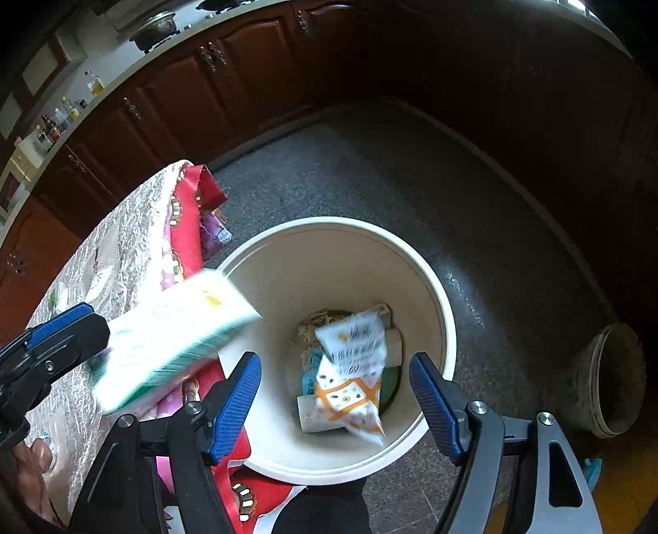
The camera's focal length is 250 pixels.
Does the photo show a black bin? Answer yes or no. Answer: No
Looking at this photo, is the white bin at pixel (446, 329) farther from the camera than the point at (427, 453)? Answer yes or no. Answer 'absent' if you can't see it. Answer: No
